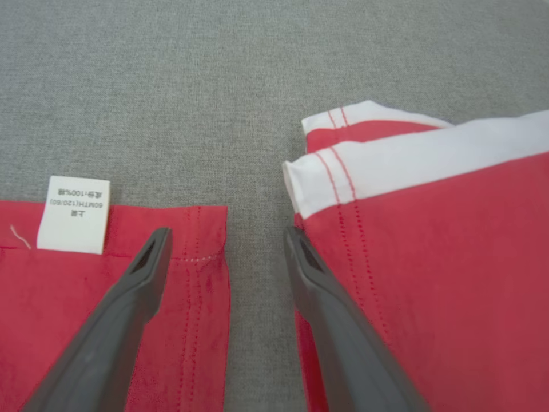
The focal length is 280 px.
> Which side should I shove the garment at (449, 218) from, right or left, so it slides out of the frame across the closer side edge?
left
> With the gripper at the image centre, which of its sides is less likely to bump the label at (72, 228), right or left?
right
